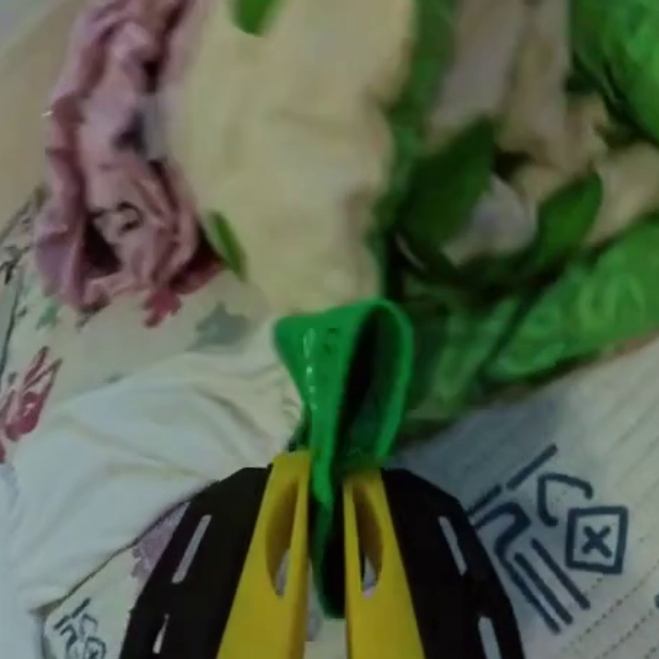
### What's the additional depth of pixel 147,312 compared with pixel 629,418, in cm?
31.8 cm

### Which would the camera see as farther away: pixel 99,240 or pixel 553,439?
pixel 99,240

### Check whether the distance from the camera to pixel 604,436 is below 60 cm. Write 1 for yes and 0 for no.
1

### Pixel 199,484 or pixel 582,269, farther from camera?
pixel 199,484

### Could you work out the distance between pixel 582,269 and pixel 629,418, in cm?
10.7 cm

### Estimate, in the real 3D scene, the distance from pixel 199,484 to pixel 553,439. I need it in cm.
29.3 cm

